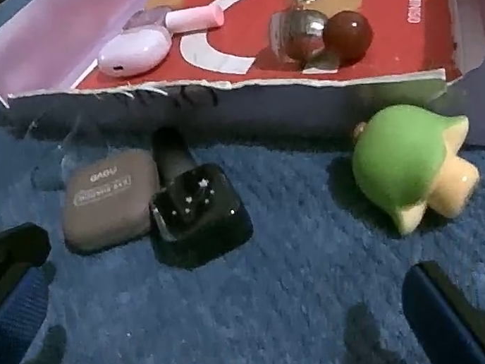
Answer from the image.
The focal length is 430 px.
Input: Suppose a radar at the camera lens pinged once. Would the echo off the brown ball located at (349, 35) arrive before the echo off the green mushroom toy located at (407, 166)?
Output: no
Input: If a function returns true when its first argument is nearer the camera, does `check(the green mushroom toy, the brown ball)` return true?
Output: yes
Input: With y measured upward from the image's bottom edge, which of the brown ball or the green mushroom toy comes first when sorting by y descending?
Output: the brown ball
